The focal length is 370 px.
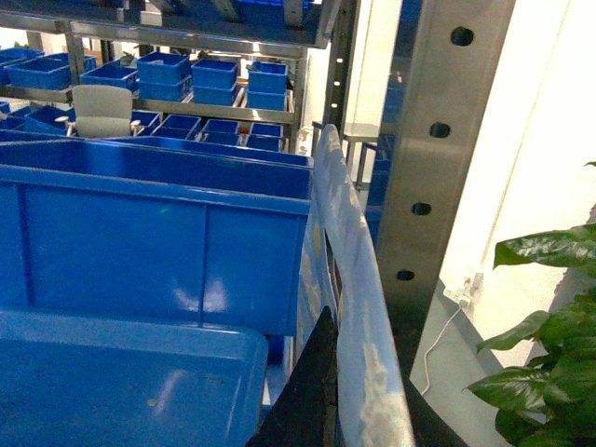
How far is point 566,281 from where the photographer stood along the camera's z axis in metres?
1.17

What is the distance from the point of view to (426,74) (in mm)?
204

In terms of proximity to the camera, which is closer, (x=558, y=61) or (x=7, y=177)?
(x=7, y=177)

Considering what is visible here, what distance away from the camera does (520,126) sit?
1385 mm

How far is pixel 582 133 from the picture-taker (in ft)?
3.65

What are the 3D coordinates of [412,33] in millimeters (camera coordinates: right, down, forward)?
(59, -108, 203)

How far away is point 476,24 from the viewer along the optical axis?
0.19m

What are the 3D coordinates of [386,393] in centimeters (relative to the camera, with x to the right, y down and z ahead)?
(1.5, 3.0, 6.7)

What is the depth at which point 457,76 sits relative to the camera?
0.666 ft

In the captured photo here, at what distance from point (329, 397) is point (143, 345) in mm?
394

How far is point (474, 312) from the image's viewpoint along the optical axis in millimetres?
1664

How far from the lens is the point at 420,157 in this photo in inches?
8.69

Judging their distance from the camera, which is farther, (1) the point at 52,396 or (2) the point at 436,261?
(1) the point at 52,396

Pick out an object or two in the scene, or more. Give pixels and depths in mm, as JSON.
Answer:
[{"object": "green plant", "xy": [549, 354], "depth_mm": 921}, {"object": "steel post", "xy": [447, 140], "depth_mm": 216}]

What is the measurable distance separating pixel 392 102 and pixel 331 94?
2.106 feet

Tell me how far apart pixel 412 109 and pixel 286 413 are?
18.9 centimetres

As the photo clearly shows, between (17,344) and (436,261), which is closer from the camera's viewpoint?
(436,261)

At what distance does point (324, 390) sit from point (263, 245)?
1.095 feet
